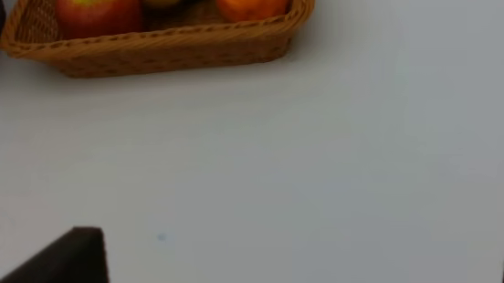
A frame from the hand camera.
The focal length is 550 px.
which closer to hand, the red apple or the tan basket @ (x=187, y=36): the tan basket
